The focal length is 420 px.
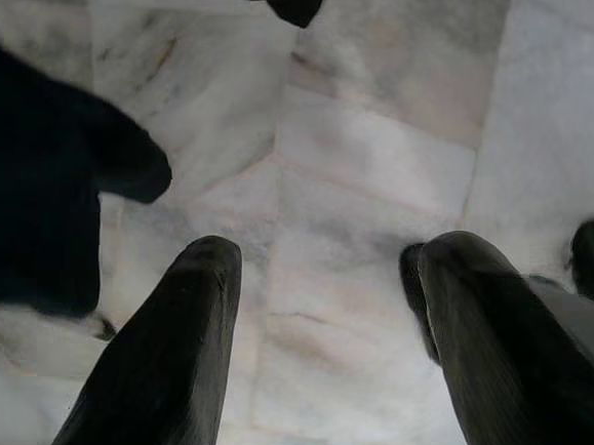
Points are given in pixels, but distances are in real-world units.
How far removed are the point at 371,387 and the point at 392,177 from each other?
13.31 inches

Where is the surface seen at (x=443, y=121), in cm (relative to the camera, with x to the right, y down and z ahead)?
(22.5, -15.4, 63.3)

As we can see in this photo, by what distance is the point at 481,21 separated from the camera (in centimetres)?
62.2

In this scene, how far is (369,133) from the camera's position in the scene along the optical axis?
2.123 feet

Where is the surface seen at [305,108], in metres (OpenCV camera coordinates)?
(0.013, -0.180, 0.658)

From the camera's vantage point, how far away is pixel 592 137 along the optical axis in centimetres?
60.9

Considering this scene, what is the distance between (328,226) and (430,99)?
0.25 m

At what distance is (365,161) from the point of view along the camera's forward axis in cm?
64.9

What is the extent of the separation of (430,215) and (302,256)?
8.29 inches

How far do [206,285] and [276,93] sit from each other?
24.76 inches

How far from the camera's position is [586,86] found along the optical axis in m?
0.61

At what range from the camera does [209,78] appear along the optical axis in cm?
67.7

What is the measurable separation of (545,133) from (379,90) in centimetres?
25.7

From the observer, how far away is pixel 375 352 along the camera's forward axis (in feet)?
2.17

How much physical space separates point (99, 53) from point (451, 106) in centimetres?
58.7

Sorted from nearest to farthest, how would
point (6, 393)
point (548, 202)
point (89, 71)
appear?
point (548, 202) → point (89, 71) → point (6, 393)

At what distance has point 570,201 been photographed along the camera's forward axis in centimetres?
61.5

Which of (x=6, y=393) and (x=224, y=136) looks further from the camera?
(x=6, y=393)

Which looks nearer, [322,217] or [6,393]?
[322,217]

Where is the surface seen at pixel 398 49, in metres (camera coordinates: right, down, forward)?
(0.156, -0.265, 0.638)

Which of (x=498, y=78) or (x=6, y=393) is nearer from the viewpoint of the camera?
(x=498, y=78)

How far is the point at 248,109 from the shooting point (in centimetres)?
67.0

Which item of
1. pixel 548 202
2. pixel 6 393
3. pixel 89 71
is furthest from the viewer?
pixel 6 393
